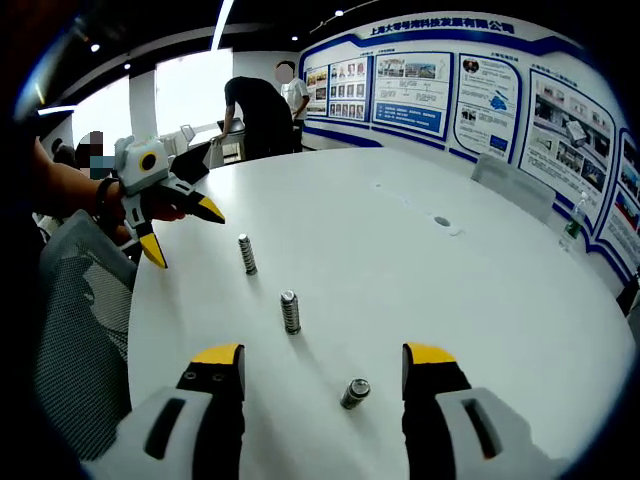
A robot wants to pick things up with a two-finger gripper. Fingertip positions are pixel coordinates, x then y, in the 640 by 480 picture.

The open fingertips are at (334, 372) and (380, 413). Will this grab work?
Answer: Yes

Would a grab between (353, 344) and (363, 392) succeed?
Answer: No

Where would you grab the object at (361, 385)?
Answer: [[334, 384], [373, 408]]

